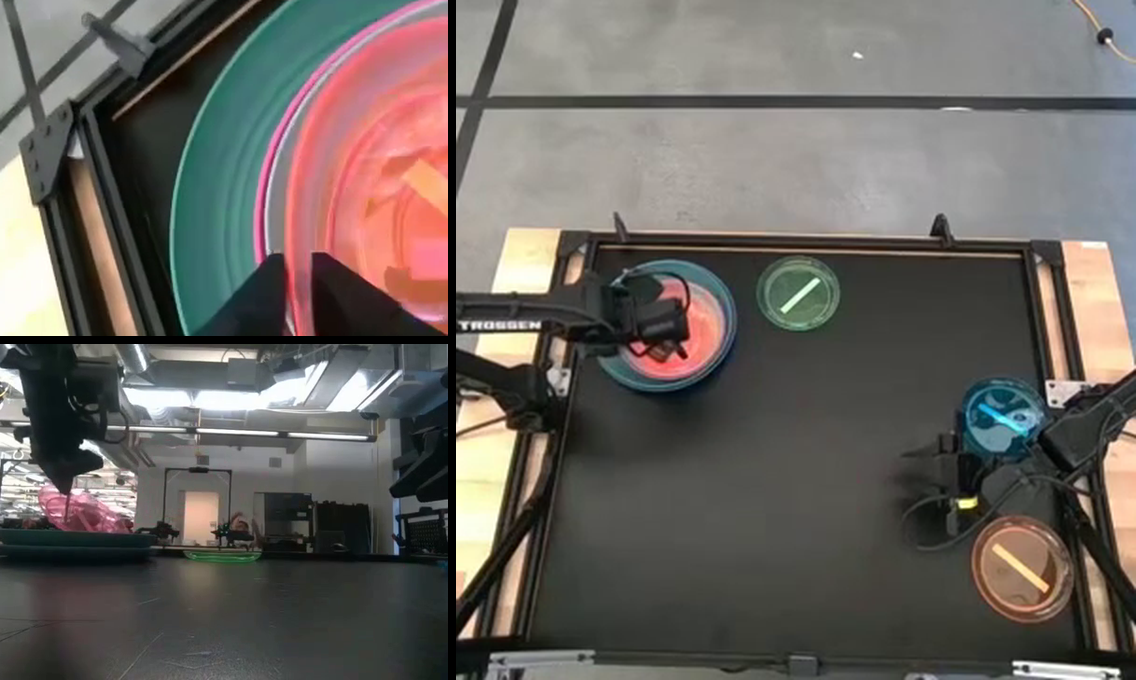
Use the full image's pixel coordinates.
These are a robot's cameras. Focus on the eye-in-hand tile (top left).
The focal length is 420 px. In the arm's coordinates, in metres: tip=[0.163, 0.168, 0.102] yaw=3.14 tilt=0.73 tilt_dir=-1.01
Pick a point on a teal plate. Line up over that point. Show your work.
Teal plate: pixel (215, 181)
Spot straight below the gripper: (374, 285)
Gap right in the image ≈ -0.077 m
Gap up in the image ≈ 0.056 m
Image right, in the arm's axes = (cos(yaw), sin(yaw)) = (cos(3.14), sin(3.14)) = (-1.000, 0.002)
Image up, in the arm's axes = (-sin(yaw), cos(yaw)) = (-0.002, -1.000)
Move = gap right × image right + gap up × image up = -0.077 × (-1.000, 0.002) + 0.056 × (-0.002, -1.000) = (0.077, -0.056) m
Goal = tip + move = (0.163, 0.168) + (0.077, -0.056) = (0.240, 0.112) m
Distance to move = √(0.077² + (-0.056)²) = 0.095 m
Lined up already (within 0.02 m)? 0.095 ≥ 0.02, so no
